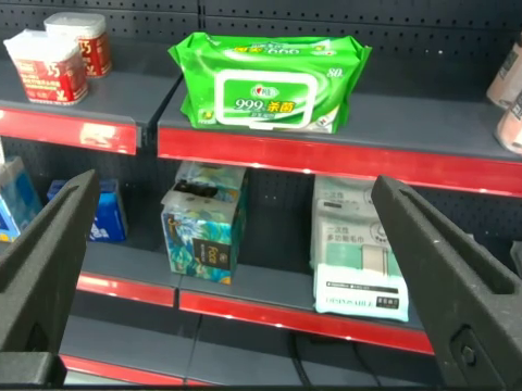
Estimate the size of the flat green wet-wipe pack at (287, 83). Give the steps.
Actual span ≈ 19.6 cm
Opposite edges: (185, 80), (355, 85)
Apparent span = √((355 - 185)² + (85 - 80)²) = 170 px
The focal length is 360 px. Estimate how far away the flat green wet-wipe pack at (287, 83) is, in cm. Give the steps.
Distance from the camera = focal length · actual span / apparent span = 360 · 19.6 / 170 = 41.5 cm
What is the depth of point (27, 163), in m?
0.955
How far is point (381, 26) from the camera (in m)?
0.602
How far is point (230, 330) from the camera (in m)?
1.024
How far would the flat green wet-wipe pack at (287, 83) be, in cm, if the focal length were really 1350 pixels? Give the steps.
Distance from the camera = focal length · actual span / apparent span = 1350 · 19.6 / 170 = 155.6 cm
